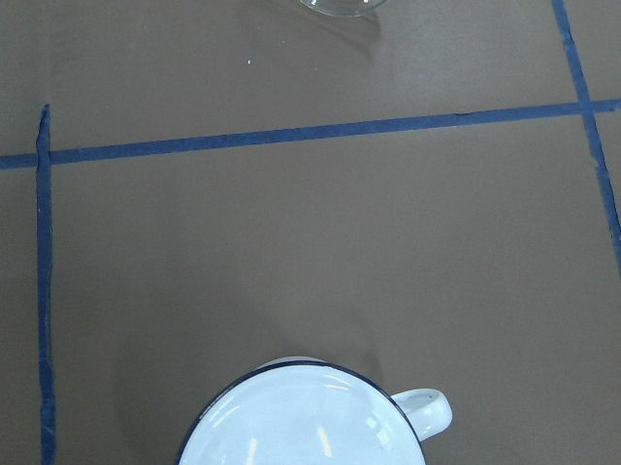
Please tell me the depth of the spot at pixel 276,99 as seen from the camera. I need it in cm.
32.9 centimetres.
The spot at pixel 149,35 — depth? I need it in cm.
33.2 centimetres.
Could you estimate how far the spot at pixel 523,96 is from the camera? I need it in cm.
34.0 centimetres.
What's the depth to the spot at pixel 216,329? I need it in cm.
30.0 centimetres.
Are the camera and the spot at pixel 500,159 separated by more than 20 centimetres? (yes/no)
Yes.
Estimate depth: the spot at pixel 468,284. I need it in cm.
31.4 centimetres.
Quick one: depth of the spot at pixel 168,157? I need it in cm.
31.8 centimetres.
